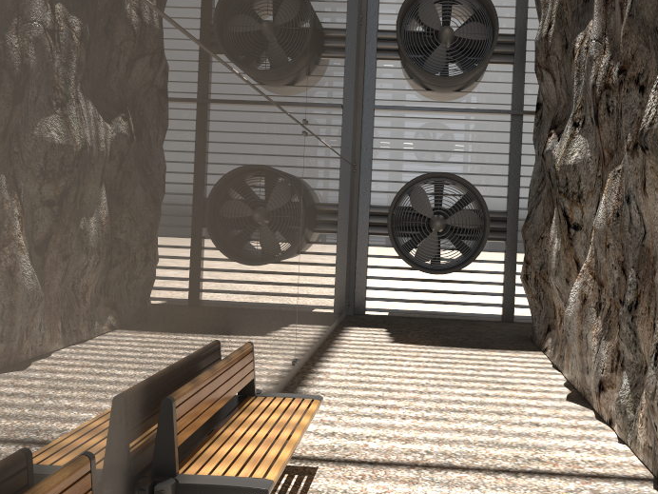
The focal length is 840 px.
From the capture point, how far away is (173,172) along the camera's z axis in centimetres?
416

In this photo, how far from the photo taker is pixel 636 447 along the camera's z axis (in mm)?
6072

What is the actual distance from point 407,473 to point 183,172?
2.52m

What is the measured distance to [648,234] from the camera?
634 cm

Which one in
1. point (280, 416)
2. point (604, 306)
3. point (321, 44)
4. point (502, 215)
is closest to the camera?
point (280, 416)

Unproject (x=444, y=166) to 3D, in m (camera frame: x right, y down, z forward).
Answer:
(2.01, -1.40, 14.52)

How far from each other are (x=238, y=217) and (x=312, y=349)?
15.3 feet

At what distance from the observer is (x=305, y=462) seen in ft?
18.7

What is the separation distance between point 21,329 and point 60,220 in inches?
16.6

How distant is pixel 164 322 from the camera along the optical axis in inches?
164

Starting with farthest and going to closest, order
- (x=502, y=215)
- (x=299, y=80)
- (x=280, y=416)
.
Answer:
(x=502, y=215), (x=299, y=80), (x=280, y=416)

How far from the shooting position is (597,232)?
24.5ft

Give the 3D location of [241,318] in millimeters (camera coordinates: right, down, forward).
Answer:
(-600, 493, 5910)

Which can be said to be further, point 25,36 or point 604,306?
point 604,306

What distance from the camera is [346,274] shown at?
1379 cm

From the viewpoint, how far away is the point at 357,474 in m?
5.46

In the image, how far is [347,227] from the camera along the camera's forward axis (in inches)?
534

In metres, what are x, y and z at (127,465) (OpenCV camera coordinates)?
(-0.87, 0.95, 3.73)

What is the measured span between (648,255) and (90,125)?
452 cm

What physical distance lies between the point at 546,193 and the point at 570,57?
229 centimetres

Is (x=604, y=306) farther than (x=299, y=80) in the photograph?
No

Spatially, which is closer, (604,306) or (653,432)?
(653,432)

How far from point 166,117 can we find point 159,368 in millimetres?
1195
